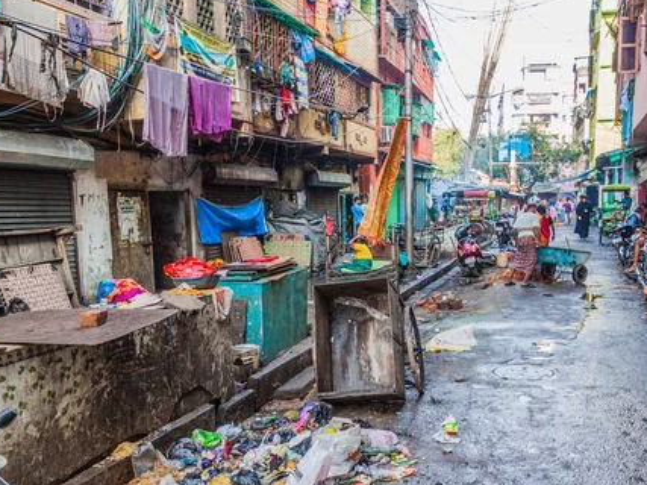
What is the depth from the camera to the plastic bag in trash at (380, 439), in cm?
524.2
